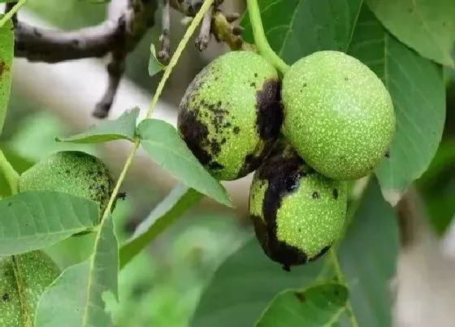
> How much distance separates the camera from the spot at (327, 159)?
16.3 in
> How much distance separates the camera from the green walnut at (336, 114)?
16.2 in
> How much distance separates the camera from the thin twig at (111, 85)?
24.1 in
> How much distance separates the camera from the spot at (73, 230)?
16.0 in
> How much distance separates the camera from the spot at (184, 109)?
16.7 in
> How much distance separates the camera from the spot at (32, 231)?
15.9 in
